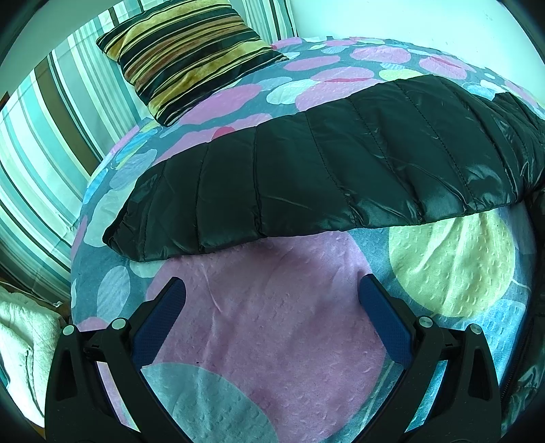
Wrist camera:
Check which of the striped cushion at <187, 58> and the surface at <242, 160> is farther from the camera.
=> striped cushion at <187, 58>
Is the black quilted puffer jacket at <341, 164> more in the foreground than the surface at <440, 262>? True or false?
=> False
What's the 3D distance the polka-dot bedspread at <273, 324> to the surface at <127, 144>? I need it in centimeters. Leave out the unit.
=> 50.8
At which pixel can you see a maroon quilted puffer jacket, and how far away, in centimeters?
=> No maroon quilted puffer jacket visible
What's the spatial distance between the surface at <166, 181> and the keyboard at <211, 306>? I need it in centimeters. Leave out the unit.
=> Keyboard not found
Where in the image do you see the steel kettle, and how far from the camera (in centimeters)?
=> Steel kettle not visible
